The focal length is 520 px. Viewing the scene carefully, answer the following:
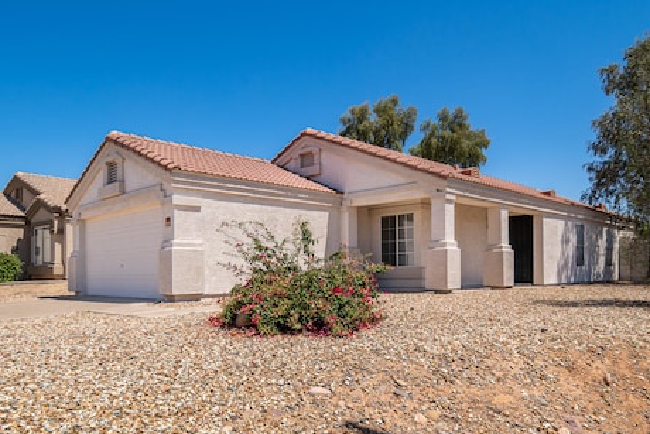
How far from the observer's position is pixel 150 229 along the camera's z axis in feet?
45.9

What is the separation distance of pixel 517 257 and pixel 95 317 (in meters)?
14.5

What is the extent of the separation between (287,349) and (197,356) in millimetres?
1112

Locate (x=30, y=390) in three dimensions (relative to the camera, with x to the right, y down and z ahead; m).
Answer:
(-2.71, 1.61, 5.05)

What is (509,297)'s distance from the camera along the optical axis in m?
12.9

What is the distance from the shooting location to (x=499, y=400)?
534 centimetres

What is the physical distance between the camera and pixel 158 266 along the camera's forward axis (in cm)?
1325

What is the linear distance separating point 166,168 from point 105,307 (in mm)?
3405

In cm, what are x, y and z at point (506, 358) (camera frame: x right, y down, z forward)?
(228, 178, 641)

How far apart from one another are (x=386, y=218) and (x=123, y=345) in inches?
434

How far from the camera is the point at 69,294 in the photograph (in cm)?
1749

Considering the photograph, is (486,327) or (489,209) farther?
(489,209)

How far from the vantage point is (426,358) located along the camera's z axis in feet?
20.7

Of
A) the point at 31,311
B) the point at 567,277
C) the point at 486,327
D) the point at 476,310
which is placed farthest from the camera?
the point at 567,277

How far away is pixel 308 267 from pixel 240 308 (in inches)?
55.6

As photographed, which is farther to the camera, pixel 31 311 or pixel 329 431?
pixel 31 311

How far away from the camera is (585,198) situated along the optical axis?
25504 mm

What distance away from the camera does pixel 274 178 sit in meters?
15.2

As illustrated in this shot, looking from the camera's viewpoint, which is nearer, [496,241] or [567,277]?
[496,241]

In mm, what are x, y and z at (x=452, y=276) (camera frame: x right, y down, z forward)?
(3452, 1602, 13885)

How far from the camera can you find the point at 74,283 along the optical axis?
56.1 ft

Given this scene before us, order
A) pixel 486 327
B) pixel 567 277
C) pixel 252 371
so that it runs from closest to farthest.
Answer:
pixel 252 371 < pixel 486 327 < pixel 567 277

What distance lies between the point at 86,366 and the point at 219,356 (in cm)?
141
